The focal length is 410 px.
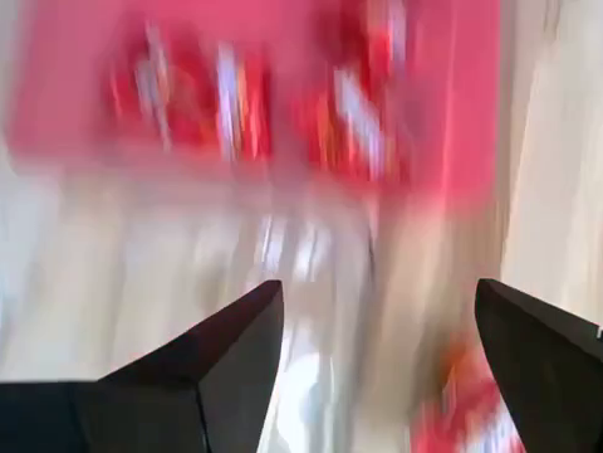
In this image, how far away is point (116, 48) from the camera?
294 mm

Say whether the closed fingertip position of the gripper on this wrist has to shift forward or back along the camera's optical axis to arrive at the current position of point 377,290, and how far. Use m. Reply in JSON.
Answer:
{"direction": "forward", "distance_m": 0.159}

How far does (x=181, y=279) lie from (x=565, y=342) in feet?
0.815

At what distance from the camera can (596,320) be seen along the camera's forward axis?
0.248 metres

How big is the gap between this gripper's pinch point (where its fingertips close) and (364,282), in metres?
0.162

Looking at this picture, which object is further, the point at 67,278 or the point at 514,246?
the point at 67,278

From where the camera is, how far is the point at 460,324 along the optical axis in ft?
0.846

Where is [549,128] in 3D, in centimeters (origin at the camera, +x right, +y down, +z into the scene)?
(17.1, -6.7, 26.2)

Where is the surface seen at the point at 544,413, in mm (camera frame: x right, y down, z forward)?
(46, 35, 72)

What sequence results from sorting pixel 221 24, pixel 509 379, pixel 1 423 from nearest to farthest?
pixel 1 423, pixel 509 379, pixel 221 24

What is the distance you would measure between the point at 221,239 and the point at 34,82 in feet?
0.565

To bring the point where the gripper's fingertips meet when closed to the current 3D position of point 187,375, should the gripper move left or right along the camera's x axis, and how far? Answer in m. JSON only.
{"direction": "left", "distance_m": 0.039}

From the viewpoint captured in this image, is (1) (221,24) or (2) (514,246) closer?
(2) (514,246)

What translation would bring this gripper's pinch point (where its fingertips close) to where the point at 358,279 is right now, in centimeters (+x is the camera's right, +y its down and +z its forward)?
(1.5, 1.7, 16.0)

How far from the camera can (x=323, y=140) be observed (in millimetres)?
277

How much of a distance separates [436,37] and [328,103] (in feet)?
0.294

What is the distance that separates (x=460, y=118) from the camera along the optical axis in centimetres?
27.0

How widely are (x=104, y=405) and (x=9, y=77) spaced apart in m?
0.343

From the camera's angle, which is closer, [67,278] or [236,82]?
[236,82]

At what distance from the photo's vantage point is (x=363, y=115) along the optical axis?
274 mm

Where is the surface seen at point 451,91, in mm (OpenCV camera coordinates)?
(104, -94, 272)

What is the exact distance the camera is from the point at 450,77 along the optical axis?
0.273 metres

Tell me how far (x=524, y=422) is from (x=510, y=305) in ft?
0.078

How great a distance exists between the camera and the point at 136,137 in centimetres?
29.0

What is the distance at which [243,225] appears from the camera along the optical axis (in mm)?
279

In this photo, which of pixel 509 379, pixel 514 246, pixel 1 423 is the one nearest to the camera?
pixel 1 423
